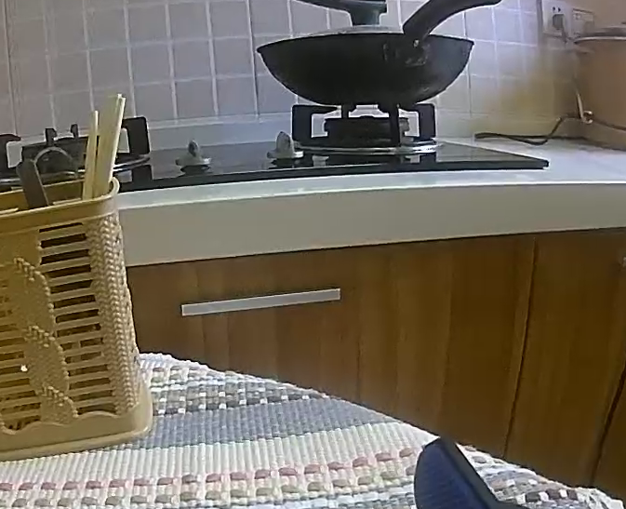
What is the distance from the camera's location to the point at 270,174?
1.856 feet

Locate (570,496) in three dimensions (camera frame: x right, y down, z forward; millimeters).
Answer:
(140, 119, 258)

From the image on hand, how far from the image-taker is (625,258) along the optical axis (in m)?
0.620

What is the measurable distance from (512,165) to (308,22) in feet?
1.848

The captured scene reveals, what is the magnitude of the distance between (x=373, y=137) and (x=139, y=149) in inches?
12.58

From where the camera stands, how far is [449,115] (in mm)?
1147

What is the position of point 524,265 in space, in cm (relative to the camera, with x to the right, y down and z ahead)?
(22.7, 0.9, 58.3)

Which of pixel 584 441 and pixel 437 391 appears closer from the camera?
pixel 437 391

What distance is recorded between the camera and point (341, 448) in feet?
1.000

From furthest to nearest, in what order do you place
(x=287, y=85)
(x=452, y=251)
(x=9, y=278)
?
(x=287, y=85) > (x=452, y=251) > (x=9, y=278)

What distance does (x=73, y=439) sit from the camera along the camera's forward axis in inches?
11.76

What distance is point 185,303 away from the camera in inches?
19.30

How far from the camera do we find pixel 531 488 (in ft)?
0.863

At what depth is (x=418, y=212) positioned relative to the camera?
1.688 ft

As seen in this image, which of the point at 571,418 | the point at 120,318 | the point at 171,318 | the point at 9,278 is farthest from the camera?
the point at 571,418

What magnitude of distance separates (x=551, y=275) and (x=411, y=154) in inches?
9.51

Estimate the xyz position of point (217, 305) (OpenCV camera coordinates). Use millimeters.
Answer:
(-84, 45, 497)

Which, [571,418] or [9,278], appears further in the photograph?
[571,418]

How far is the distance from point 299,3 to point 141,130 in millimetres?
461

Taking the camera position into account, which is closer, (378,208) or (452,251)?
(378,208)

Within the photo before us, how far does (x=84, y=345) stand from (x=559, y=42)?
124.7 centimetres

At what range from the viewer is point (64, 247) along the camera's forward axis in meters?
0.268

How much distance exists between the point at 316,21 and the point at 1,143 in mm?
624
